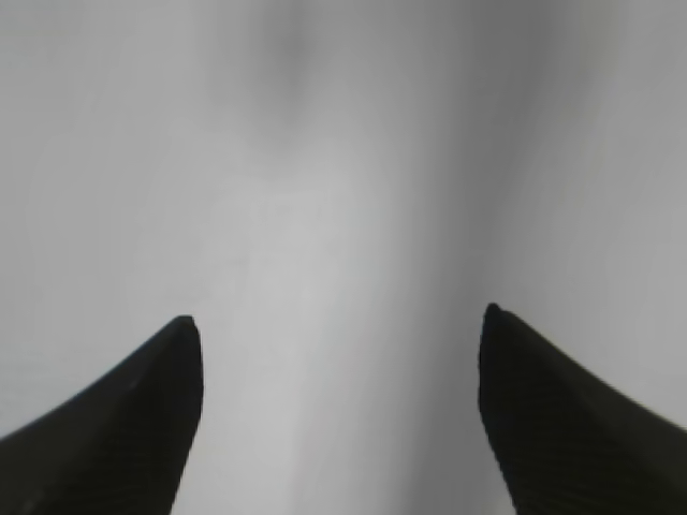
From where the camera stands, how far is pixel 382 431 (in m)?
0.264

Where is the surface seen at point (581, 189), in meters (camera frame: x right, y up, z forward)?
(0.099, 0.021, 0.224)

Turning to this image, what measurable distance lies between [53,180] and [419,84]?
156 millimetres

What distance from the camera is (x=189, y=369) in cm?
11.0

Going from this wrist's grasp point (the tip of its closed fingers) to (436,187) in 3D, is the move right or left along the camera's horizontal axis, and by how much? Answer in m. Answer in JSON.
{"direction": "right", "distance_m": 0.039}

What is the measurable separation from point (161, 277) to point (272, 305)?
51 mm

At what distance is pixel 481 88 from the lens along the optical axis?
0.210 m

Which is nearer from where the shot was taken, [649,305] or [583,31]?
[583,31]

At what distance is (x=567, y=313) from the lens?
243 millimetres

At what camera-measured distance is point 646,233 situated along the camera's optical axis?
230 mm

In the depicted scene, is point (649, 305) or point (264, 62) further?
point (649, 305)

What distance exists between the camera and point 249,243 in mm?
231

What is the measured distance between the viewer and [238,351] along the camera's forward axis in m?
0.249

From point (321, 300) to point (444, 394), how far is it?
0.078 m

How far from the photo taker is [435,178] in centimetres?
22.2

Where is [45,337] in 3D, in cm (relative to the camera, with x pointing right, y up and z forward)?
(-13.9, -4.6, 24.6)

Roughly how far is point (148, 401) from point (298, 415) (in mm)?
181

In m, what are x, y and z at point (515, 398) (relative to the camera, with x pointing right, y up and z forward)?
(0.032, -0.030, 0.099)

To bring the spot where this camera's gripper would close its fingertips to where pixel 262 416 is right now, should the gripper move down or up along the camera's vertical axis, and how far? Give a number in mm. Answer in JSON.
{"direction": "down", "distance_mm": 63}

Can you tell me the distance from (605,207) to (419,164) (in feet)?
0.271

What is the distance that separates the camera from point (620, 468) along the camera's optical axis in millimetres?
65

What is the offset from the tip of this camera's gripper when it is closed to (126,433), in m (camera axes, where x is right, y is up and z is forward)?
(-0.033, -0.005, -0.039)

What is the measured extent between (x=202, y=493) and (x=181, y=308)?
0.106 metres

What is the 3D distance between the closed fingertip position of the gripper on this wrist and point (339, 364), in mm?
135
